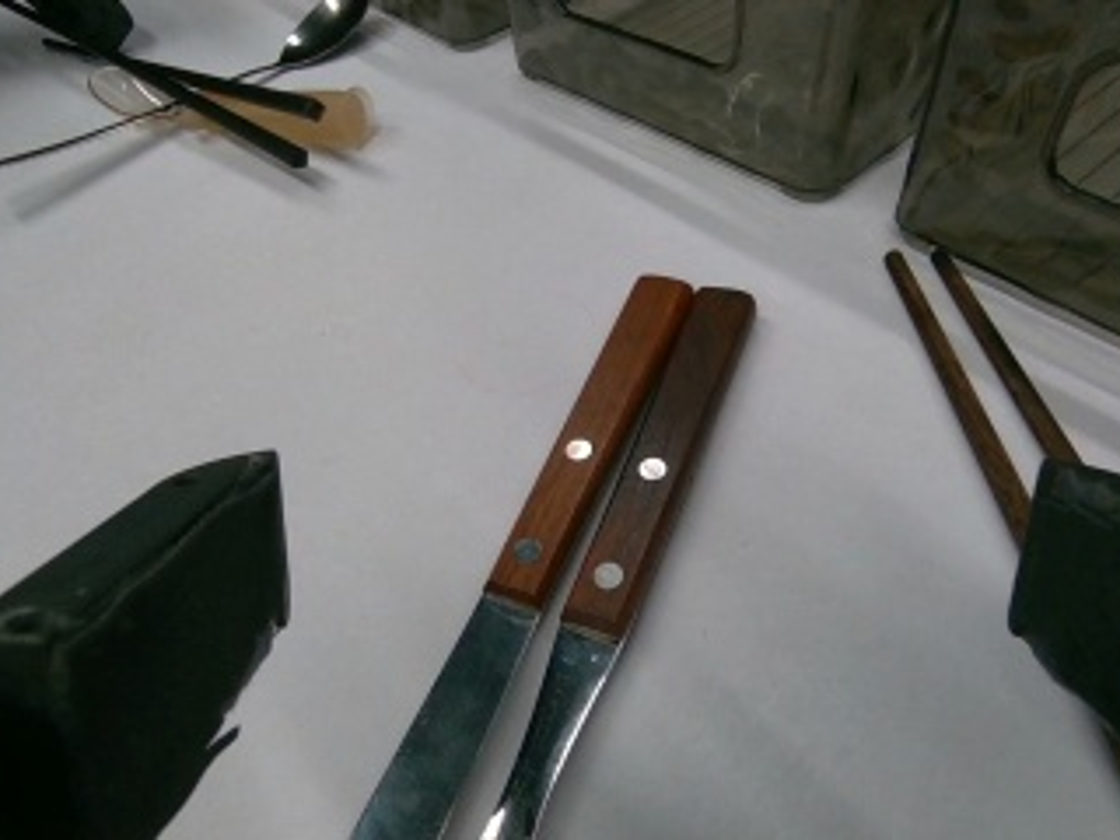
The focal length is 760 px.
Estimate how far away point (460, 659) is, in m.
0.14
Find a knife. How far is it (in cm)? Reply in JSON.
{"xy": [414, 799], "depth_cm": 12.8}
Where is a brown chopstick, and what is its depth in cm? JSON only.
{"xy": [1041, 414], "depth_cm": 16.9}
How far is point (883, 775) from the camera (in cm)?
12.8
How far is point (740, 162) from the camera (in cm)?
24.1
